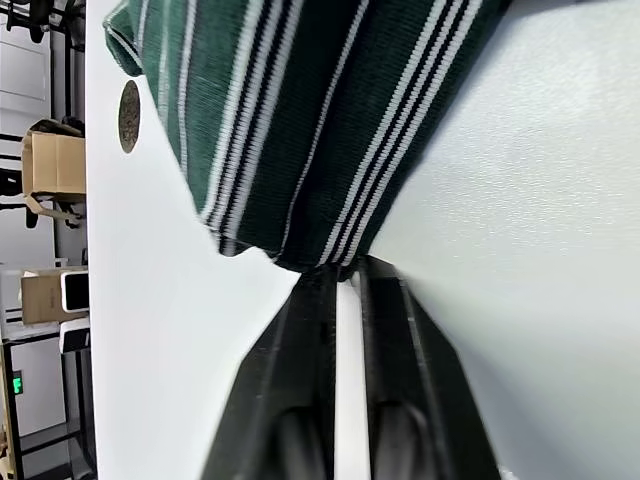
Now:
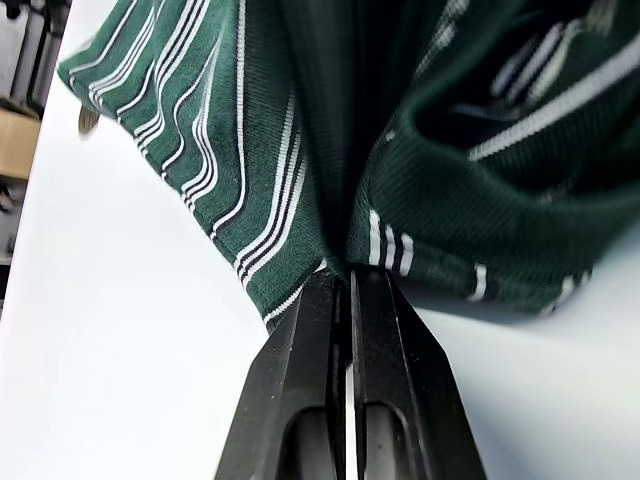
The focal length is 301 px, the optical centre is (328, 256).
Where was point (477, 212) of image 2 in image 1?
moved
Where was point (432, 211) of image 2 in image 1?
moved
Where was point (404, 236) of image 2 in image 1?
moved
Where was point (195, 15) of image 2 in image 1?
out of view
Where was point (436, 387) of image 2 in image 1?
on the gripper
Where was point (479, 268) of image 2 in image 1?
moved
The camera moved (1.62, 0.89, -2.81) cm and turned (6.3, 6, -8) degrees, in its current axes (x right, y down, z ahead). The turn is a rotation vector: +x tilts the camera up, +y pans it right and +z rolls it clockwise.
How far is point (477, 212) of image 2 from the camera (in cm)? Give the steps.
In image 1: it moved, so can't triangulate
Depth ~ 7.0 cm
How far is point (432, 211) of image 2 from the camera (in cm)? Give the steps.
In image 1: it moved, so can't triangulate
Depth ~ 7.2 cm
